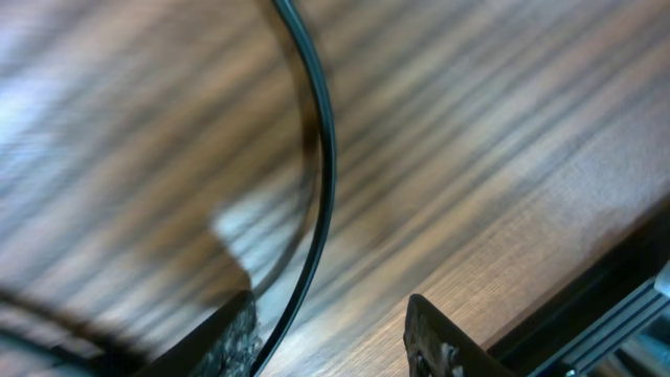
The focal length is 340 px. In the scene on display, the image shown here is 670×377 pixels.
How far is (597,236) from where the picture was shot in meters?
0.163

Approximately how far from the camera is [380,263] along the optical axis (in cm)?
11.4

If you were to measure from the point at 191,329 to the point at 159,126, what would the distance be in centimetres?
6.1

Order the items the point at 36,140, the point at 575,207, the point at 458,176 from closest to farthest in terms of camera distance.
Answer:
1. the point at 36,140
2. the point at 458,176
3. the point at 575,207

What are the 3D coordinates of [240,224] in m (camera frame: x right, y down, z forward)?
(-0.024, 0.009, 0.087)

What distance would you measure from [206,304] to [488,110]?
0.322 ft

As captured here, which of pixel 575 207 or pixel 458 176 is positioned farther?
pixel 575 207

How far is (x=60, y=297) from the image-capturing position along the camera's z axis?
7.8 centimetres

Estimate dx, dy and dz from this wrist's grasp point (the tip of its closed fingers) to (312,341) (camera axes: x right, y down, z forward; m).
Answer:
(-0.007, 0.021, 0.025)

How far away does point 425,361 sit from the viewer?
0.260 ft

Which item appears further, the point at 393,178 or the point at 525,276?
the point at 525,276

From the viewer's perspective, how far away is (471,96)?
0.094 metres

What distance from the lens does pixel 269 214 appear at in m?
0.088

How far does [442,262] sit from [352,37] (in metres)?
0.087

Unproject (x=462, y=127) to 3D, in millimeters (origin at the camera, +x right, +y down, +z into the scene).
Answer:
(37, -18, 98)

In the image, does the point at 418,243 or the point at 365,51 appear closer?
the point at 365,51

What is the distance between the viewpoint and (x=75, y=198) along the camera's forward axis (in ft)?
0.227

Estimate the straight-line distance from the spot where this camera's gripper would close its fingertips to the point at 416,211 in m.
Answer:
0.040

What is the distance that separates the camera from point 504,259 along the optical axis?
14.1cm

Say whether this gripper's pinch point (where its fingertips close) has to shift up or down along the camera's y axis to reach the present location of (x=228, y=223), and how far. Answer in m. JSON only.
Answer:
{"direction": "up", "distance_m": 0.025}

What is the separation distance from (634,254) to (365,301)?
158 mm

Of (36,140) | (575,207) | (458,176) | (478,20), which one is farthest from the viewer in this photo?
(575,207)

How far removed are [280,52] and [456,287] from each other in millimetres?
114

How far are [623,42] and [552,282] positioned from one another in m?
0.113

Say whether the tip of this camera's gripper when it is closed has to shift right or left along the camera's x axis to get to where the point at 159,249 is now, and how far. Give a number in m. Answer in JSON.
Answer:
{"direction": "left", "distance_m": 0.042}

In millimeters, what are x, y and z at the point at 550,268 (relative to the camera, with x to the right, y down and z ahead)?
(102, 38, 161)

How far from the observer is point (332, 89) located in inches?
3.09
